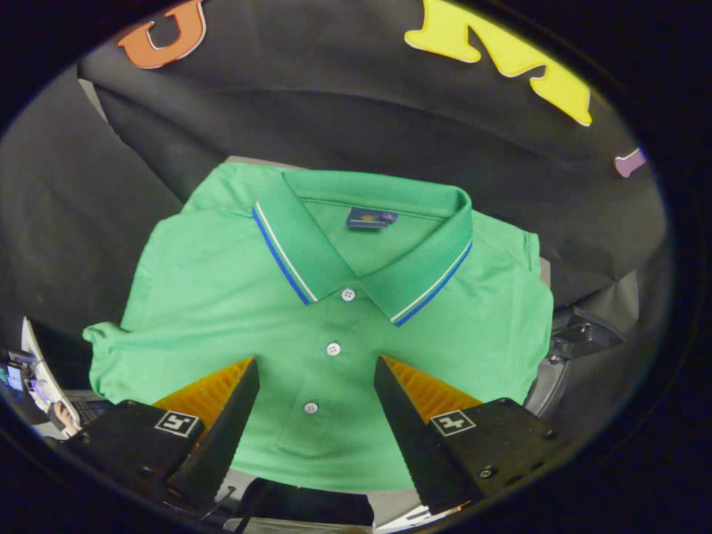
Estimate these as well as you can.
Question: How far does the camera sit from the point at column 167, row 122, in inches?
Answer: Roughly 17 in.

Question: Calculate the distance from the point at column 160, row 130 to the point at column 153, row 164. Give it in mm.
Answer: Roughly 216 mm.

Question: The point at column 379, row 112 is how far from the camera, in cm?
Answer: Roughly 42 cm.

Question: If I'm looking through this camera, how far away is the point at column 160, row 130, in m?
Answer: Roughly 0.45 m.

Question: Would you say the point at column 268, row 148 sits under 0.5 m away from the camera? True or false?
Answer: False.

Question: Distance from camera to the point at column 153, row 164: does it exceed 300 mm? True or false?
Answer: True.

